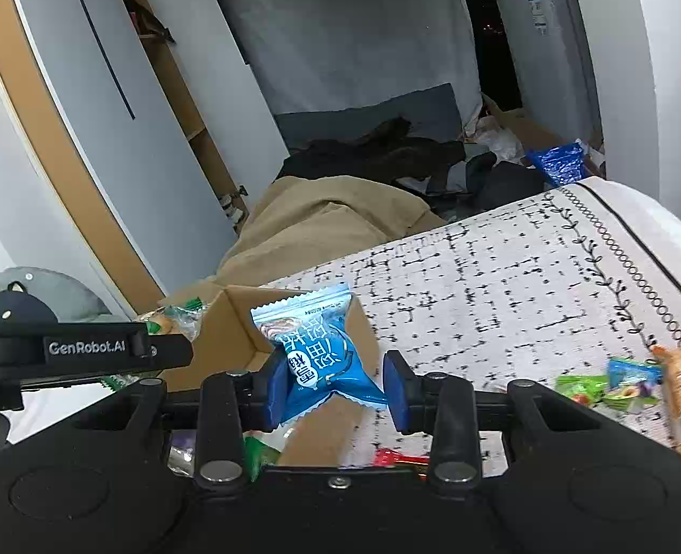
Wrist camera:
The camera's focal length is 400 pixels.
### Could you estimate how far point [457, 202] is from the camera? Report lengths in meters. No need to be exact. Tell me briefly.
From the lens, point [457, 202] is about 1.36m away.

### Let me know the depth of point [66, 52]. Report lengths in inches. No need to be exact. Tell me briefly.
From where the picture was taken, point [66, 52] is about 31in away.

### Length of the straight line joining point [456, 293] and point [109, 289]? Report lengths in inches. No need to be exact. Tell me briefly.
A string stretched from point [456, 293] to point [109, 289] would measure 40in.

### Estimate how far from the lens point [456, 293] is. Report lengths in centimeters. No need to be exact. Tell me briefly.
The distance from the camera to point [456, 293] is 42cm.

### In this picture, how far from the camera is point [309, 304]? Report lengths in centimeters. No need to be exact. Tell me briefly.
Point [309, 304] sits 15cm from the camera.

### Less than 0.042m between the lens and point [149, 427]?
No.

